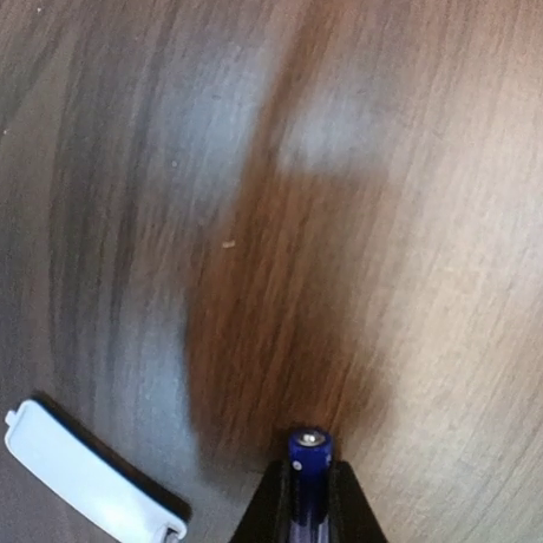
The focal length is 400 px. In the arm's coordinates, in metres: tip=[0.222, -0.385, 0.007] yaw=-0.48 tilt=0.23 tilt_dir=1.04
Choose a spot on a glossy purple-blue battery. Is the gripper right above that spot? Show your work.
Glossy purple-blue battery: pixel (309, 445)
Where the gripper would land: (309, 477)
Gap right in the picture ~ 0.000 m
Gap up in the picture ~ 0.013 m
Picture right, in the arm's axes = (cos(yaw), sin(yaw)) = (cos(-0.48), sin(-0.48)) = (0.887, -0.462)
Picture up, in the arm's axes = (-sin(yaw), cos(yaw)) = (0.462, 0.887)
Move = gap right * picture right + gap up * picture up = 0.000 * (0.887, -0.462) + 0.013 * (0.462, 0.887) = (0.006, 0.012) m
Goal = tip + move = (0.222, -0.385) + (0.006, 0.012) = (0.228, -0.373) m
Length of the move = sqrt(0.006**2 + 0.012**2) = 0.013 m
Lined up (within 0.02 m)? 0.013 < 0.02, so yes
